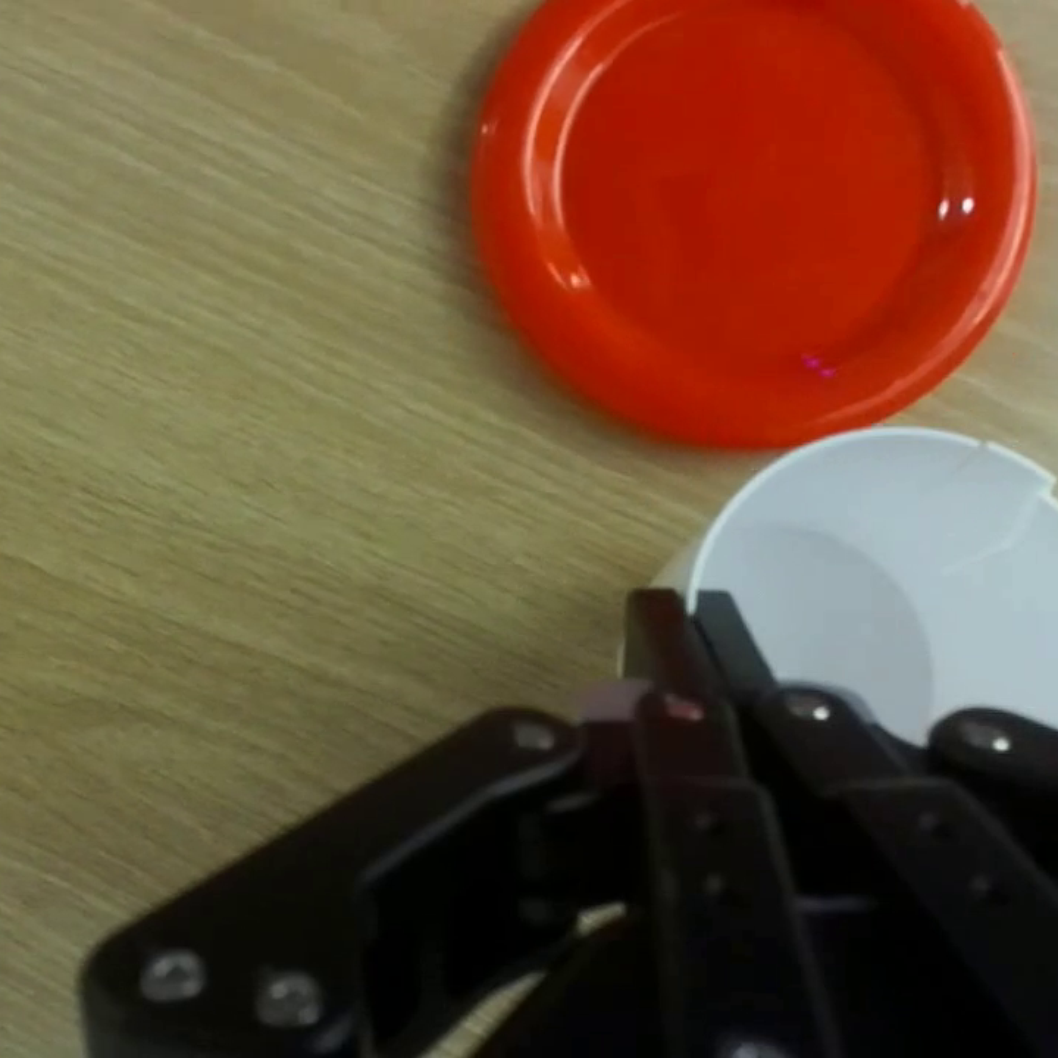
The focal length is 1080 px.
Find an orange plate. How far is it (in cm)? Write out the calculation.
Pixel: (753, 185)
Edges: (475, 223), (1029, 223)
Apparent size = 1029 - 475 = 554 px
Physical size: about 13.3 cm
Distance from the camera = focal length * physical size / apparent size = 1080 * 13.3 / 554 = 25.9 cm
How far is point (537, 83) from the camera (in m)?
0.267
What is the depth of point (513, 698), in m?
0.264
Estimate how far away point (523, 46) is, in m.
0.268
